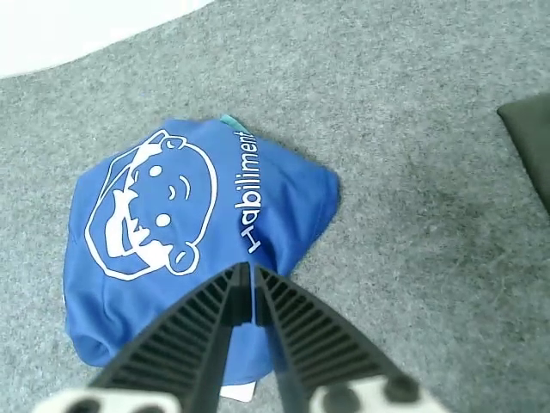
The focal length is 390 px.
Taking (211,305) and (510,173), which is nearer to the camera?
(211,305)

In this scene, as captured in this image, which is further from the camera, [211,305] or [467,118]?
[467,118]

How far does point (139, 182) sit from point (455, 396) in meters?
0.289

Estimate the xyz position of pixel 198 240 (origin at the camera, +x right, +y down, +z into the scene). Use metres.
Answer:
(-0.058, 0.026, 0.299)

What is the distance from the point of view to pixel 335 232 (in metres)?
0.333

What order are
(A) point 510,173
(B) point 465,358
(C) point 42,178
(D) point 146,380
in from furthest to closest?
(C) point 42,178 → (A) point 510,173 → (B) point 465,358 → (D) point 146,380

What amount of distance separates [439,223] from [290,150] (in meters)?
0.147

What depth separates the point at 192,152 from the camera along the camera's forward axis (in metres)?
0.321

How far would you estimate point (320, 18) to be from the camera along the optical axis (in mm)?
405

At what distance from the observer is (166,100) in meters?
0.434

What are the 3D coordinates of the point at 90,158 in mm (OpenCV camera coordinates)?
(-208, -55, 442)

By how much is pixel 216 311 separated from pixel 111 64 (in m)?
0.460

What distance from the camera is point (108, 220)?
33.0cm

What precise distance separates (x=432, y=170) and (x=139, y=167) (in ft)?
0.812

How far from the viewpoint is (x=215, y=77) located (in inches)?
16.62

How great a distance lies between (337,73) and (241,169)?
0.154 meters

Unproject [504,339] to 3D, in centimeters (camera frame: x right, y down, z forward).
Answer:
(16.4, 9.4, 27.6)

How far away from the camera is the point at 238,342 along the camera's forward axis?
0.969ft

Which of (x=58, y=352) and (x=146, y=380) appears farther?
(x=58, y=352)

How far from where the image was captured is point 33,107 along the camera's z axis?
49.5cm

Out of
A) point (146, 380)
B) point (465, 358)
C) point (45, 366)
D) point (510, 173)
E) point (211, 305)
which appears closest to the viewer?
point (146, 380)

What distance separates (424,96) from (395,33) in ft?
0.246

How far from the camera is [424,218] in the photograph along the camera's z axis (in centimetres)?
31.6
